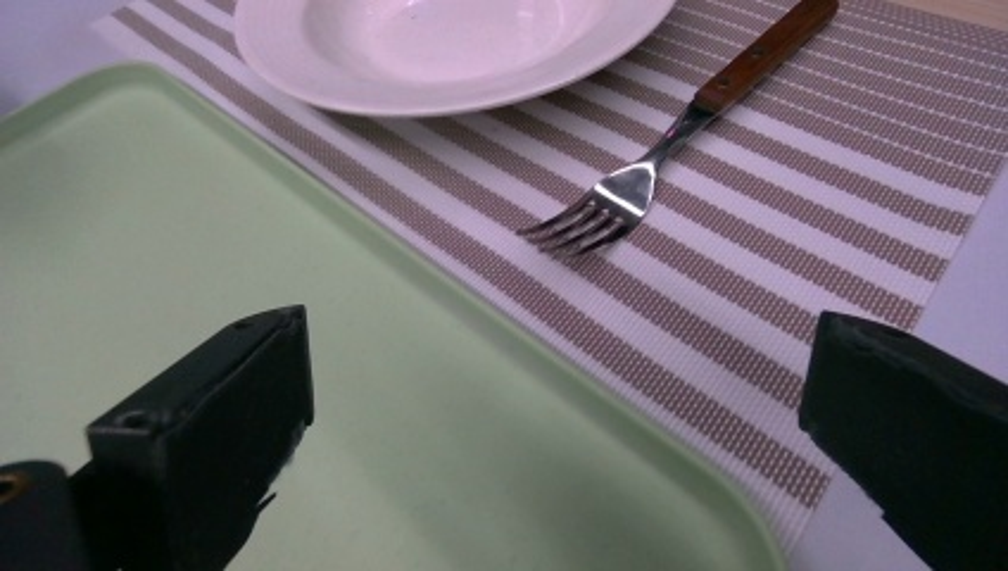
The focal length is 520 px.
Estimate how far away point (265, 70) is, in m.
0.214
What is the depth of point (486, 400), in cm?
16.1
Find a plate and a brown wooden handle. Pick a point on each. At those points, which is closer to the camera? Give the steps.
Plate: pixel (379, 58), depth ≈ 25.7 cm
Brown wooden handle: pixel (802, 29), depth ≈ 23.1 cm
Depths: 23.1 < 25.7
Answer: brown wooden handle
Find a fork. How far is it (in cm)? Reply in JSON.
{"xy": [602, 217], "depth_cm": 19.7}
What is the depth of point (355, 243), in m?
0.200
